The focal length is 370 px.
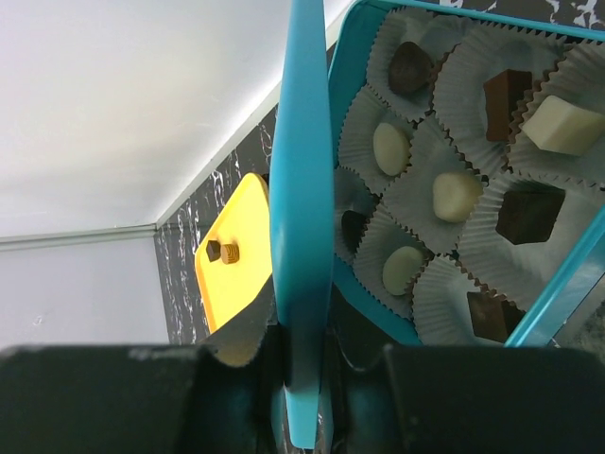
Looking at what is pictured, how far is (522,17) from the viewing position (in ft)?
0.646

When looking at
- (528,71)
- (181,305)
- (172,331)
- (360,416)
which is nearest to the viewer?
(360,416)

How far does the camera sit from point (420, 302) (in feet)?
0.777

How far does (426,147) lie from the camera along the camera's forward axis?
0.786ft

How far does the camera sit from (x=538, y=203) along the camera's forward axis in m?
0.186

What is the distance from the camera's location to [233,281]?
56.3 centimetres

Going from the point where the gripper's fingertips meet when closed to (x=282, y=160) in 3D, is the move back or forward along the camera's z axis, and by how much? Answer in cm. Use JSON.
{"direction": "back", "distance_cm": 7.7}

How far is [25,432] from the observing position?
0.030 metres

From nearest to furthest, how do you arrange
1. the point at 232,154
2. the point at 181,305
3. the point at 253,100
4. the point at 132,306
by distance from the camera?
the point at 253,100 < the point at 232,154 < the point at 181,305 < the point at 132,306

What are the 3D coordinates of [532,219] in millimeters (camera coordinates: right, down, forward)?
(117, -6, 190)

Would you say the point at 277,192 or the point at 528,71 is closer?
the point at 277,192

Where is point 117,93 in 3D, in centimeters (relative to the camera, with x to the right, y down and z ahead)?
(-20.2, -14.8, 39.4)

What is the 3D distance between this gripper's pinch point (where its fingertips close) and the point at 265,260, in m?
0.327

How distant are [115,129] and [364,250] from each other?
37.5 cm

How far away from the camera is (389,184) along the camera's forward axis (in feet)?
0.860

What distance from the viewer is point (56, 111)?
1.319ft

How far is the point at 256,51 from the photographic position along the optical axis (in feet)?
1.222

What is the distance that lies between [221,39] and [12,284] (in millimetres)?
857

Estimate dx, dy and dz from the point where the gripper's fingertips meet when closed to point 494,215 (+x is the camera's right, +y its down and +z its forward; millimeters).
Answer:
(108, -28, 58)

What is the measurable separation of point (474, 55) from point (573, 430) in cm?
21.5

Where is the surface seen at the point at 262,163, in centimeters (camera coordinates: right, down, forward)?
(-5.5, -8.4, 46.1)

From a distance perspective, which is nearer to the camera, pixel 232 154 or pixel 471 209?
pixel 471 209

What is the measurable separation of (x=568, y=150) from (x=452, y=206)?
0.069 m

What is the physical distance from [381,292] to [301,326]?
186 mm

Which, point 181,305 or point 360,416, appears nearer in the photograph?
point 360,416

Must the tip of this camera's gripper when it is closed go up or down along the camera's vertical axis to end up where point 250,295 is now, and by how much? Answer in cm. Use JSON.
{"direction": "down", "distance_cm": 7.0}
